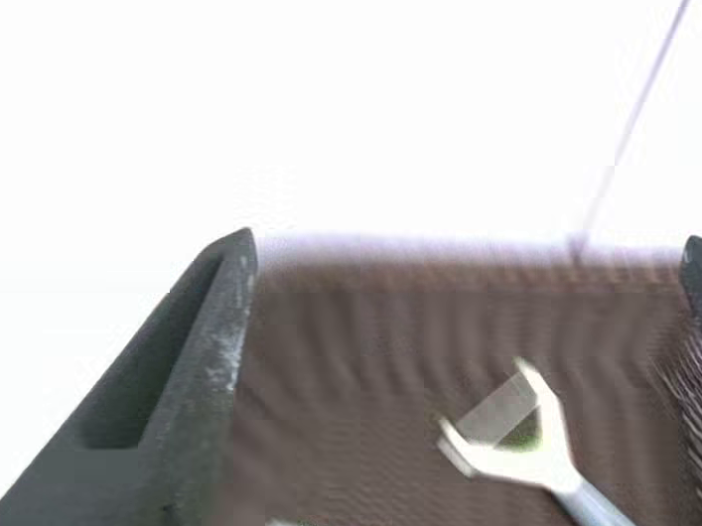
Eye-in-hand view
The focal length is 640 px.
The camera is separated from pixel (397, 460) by 0.364 meters.
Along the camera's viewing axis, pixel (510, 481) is 0.351 meters out.
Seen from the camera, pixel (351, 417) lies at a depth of 0.380 meters.
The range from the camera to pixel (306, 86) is 0.231 meters.
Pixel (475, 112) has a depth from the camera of 0.235 meters.
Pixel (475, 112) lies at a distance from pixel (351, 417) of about 0.211 meters.
